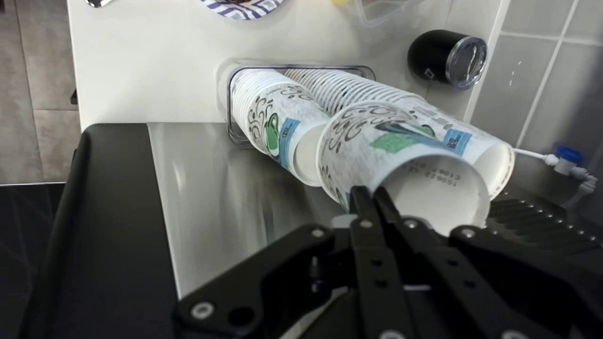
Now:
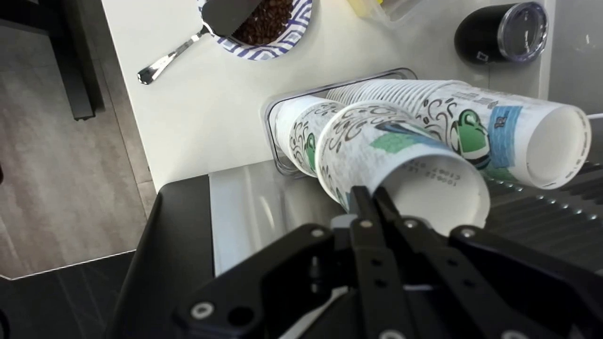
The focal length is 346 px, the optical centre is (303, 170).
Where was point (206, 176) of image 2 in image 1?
[144, 125]
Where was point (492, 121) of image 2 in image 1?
[446, 141]
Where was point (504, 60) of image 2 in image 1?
[446, 82]
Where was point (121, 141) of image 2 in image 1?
[21, 54]
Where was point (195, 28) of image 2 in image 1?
out of view
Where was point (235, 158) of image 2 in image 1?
[179, 113]
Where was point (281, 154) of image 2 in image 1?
[233, 122]
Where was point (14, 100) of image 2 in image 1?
out of view
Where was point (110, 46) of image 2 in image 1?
out of view
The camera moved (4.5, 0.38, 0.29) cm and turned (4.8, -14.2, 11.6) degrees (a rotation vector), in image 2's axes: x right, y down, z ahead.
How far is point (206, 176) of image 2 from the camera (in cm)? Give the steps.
Match in image 1: (144, 125)
Lens distortion: small
Without the rotation = (144, 125) rotated by (-4.8, 14.2, -11.6) degrees = (237, 178)
Disparity in x = 237 - 206 = 31 px
Pixels from centre = 237 - 303 = -66 px
Depth = (focal length * move right - pixels from centre * move ahead) / disparity = (346 * 4.5 - (-66) * 0.29) / 31 = (1557 - (-19.14)) / 31 = 1576.14 / 31 = 50.8 cm
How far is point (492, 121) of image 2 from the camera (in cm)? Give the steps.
Match in image 1: (446, 141)
Lens distortion: small
Without the rotation = (446, 141) rotated by (-4.8, 14.2, -11.6) degrees = (551, 126)
Disparity in x = 551 - 492 = 59 px
Pixels from centre = 551 - 303 = 248 px
Depth = (focal length * move right - pixels from centre * move ahead) / disparity = (346 * 4.5 - 248 * 0.29) / 59 = (1557 - 71.92) / 59 = 1485.08 / 59 = 25.2 cm
